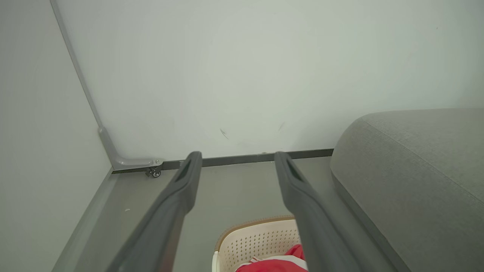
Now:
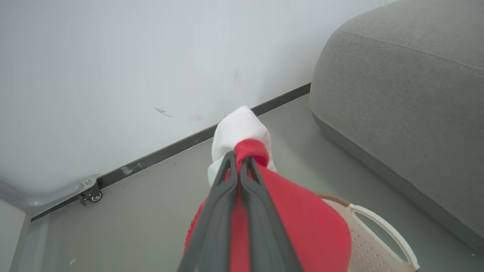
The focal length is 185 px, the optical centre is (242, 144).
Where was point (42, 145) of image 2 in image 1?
[144, 127]
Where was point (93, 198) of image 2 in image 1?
[155, 174]
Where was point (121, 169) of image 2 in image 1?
[179, 161]
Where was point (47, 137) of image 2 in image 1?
[150, 124]
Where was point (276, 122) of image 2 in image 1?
[303, 168]
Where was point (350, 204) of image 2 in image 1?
hidden
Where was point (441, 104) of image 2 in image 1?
[408, 183]
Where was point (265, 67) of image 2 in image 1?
[305, 126]
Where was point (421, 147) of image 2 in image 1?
[394, 210]
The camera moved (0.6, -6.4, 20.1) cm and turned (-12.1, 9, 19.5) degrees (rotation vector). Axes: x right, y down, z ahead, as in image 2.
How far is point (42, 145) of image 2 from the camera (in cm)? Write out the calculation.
In image 1: (144, 127)
Lens distortion: too large to triangulate
Estimated depth ≈ 48.4 cm
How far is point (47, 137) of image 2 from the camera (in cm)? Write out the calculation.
In image 1: (150, 124)
Lens distortion: too large to triangulate
Estimated depth ≈ 48.0 cm
